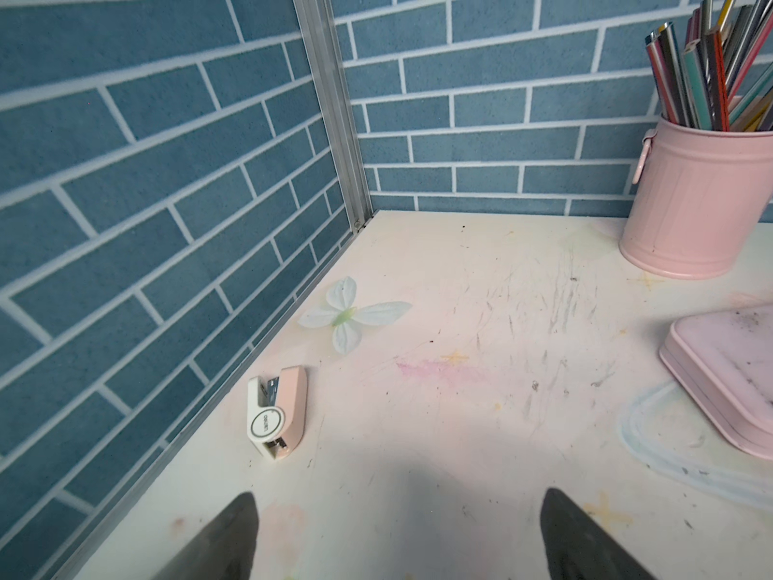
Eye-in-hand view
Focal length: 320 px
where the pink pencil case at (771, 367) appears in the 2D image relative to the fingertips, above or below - above
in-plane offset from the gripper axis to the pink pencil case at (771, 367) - 227mm right, 24mm down
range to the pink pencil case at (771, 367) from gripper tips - 248mm
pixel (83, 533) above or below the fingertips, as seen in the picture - below
